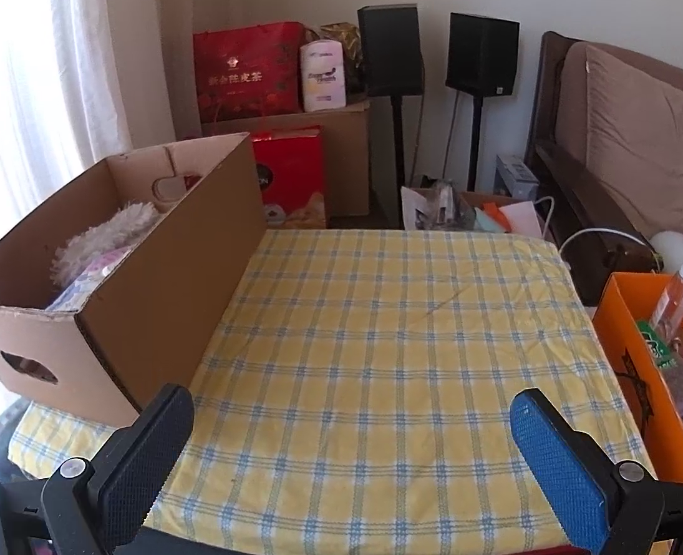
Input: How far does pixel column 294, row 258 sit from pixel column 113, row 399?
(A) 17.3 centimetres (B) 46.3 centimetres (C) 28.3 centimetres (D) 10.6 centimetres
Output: (C) 28.3 centimetres
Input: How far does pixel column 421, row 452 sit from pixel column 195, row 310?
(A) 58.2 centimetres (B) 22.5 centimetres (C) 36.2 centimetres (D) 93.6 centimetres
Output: (B) 22.5 centimetres
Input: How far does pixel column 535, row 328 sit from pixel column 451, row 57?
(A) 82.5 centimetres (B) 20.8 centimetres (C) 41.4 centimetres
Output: (A) 82.5 centimetres
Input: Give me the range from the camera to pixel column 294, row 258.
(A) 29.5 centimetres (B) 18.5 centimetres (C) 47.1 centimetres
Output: (C) 47.1 centimetres
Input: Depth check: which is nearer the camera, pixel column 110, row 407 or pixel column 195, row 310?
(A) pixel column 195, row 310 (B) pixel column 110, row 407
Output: (B) pixel column 110, row 407
